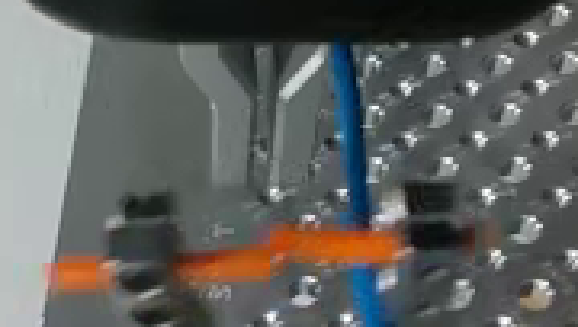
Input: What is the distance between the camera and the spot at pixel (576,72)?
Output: It's 309 mm away.
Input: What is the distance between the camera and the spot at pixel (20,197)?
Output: It's 321 mm away.
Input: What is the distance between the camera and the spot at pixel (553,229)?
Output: It's 278 mm away.
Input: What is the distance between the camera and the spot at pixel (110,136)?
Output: It's 301 mm away.
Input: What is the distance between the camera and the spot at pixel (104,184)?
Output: It's 291 mm away.
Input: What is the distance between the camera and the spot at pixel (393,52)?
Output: It's 316 mm away.
